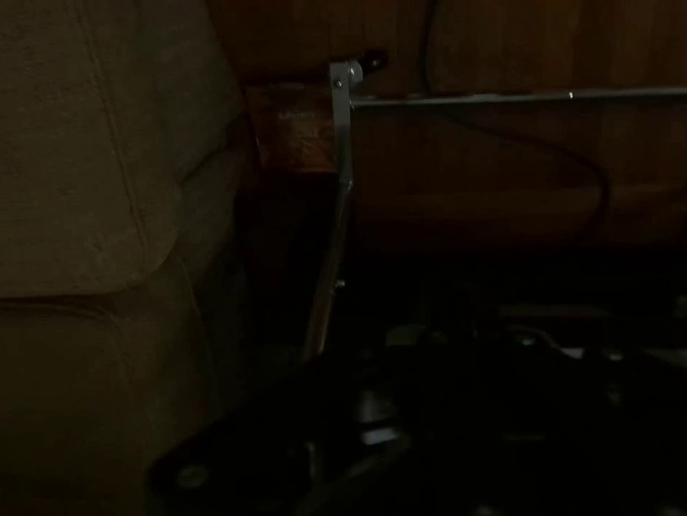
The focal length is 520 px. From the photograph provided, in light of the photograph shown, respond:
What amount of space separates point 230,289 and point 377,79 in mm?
403

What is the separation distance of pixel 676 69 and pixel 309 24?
1.766ft

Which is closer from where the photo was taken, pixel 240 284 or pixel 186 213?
pixel 186 213

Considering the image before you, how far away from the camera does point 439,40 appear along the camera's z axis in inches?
30.28

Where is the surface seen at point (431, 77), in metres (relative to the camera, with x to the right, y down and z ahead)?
(0.134, -0.275, 0.797)

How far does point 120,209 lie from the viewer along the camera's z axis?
0.474m

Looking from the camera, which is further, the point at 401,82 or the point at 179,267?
the point at 401,82

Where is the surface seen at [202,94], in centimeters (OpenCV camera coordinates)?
(-18.9, -21.8, 70.7)

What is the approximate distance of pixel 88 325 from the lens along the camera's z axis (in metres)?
0.533

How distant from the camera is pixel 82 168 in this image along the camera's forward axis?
1.439 feet

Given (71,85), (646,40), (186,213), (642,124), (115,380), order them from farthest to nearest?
(642,124)
(646,40)
(186,213)
(115,380)
(71,85)

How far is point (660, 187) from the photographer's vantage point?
0.874 m

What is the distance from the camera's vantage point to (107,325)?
1.763ft

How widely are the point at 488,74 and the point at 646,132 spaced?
0.908ft

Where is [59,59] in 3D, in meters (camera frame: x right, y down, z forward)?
(-0.210, -0.147, 0.395)

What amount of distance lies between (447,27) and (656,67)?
30.8 centimetres

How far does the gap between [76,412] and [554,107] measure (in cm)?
78.4

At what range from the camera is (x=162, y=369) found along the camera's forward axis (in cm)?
59.8

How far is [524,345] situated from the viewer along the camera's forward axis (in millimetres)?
126

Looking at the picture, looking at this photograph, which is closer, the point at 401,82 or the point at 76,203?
the point at 76,203

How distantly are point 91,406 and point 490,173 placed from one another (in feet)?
2.229

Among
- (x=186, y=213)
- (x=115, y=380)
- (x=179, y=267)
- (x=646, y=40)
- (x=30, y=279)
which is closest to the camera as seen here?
(x=30, y=279)

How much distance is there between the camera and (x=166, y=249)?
1.826 ft
